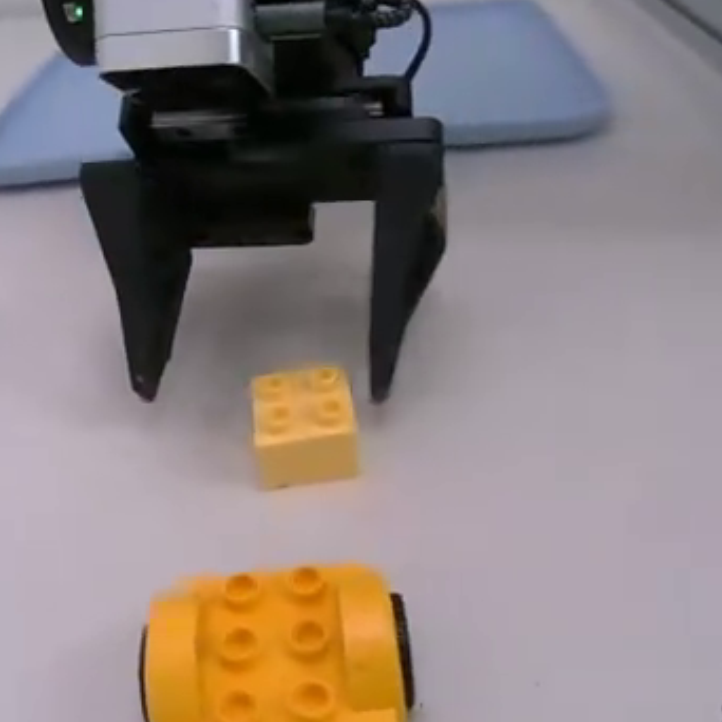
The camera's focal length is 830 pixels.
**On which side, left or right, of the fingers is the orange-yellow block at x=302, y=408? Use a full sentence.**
In this image, the orange-yellow block at x=302, y=408 sits on the gripper's left.

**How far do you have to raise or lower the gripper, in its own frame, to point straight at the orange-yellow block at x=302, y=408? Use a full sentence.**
The TCP, moving up or down in the gripper's own frame to center on the orange-yellow block at x=302, y=408, needs to go 5 cm down.

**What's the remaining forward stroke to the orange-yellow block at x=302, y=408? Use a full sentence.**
To be level with the orange-yellow block at x=302, y=408, the gripper must still advance 16 cm.

